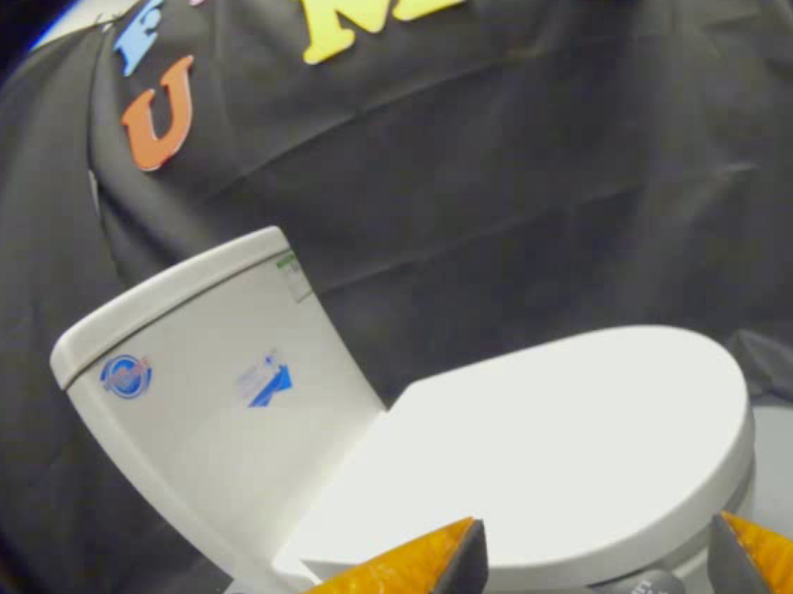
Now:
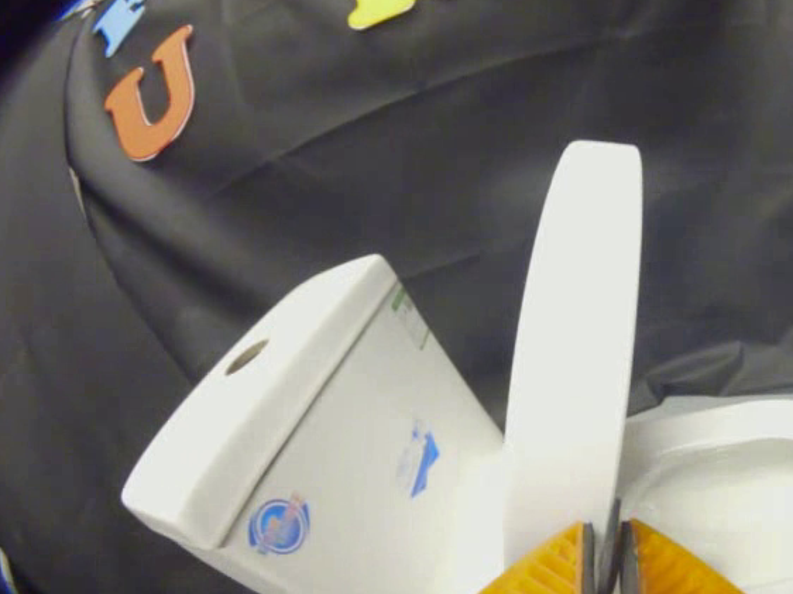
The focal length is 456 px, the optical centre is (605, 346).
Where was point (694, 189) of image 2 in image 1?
[613, 199]
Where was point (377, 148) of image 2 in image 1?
[327, 164]
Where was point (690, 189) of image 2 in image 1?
[609, 198]
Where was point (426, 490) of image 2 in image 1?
[267, 407]
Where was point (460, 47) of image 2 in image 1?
[391, 74]
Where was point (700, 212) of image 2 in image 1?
[615, 217]
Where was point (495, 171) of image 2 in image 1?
[423, 183]
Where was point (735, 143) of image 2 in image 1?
[644, 148]
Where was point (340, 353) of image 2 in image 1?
[218, 284]
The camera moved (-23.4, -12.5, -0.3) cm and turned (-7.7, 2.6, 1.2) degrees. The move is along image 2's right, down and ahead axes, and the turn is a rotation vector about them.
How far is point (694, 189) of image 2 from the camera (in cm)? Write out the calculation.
Same point in image 1: (613, 199)
Lens distortion: too large to triangulate
Estimated depth ≈ 88.9 cm
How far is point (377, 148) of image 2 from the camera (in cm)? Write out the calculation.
Same point in image 1: (327, 164)
Lens distortion: too large to triangulate
Estimated depth ≈ 69.6 cm
